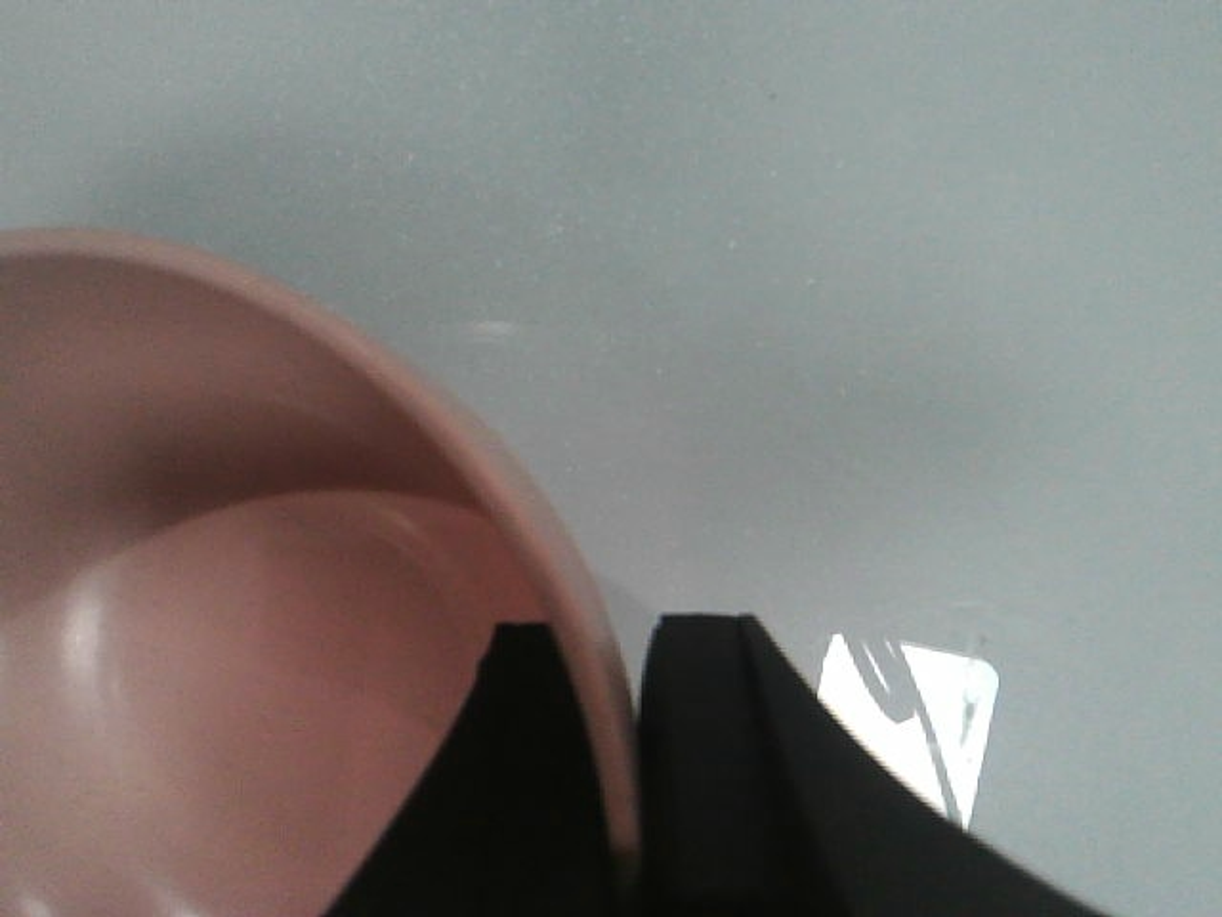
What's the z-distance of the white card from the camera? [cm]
About 18 centimetres
